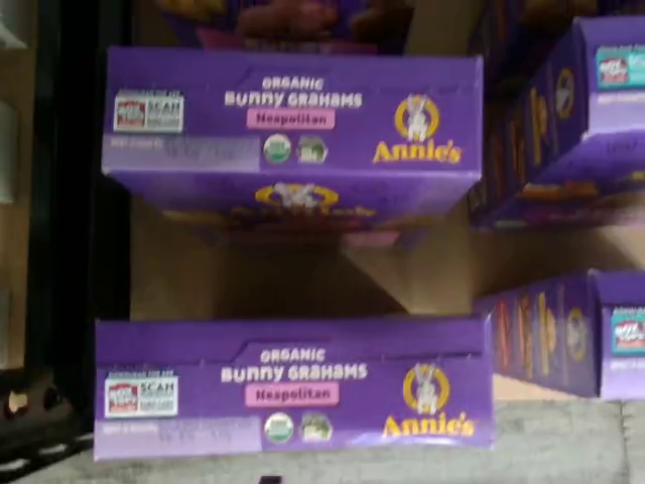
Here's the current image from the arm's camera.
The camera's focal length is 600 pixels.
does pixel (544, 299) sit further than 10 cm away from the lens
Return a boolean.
True
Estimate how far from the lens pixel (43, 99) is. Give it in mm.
368 mm.
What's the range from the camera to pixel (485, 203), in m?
0.373 m.
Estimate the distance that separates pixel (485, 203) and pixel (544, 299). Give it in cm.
12.2 cm.
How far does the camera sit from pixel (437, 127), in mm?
218 mm.
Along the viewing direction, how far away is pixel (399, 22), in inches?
13.0 in.
